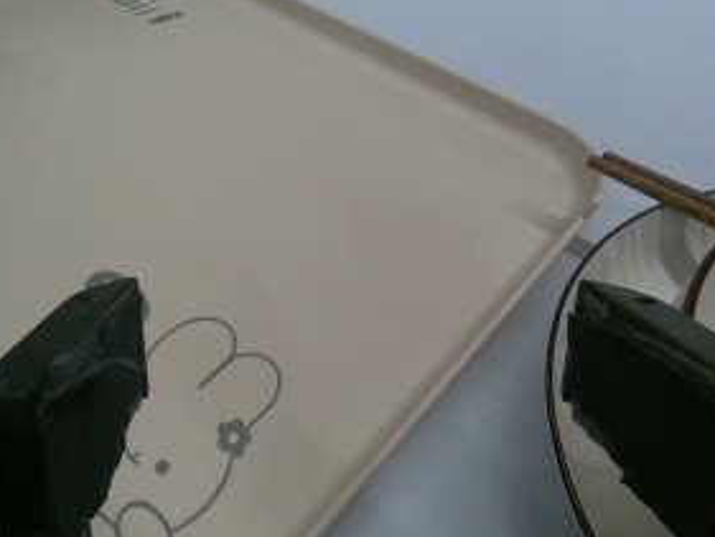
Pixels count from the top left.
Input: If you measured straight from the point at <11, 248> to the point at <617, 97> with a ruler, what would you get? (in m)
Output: 0.288 m
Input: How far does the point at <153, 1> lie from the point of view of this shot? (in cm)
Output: 32.6 cm
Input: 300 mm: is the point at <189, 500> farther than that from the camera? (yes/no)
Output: No
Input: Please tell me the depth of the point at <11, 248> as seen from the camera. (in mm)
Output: 219 mm
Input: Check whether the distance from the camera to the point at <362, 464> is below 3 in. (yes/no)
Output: No
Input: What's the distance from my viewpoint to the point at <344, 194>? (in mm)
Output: 240 mm
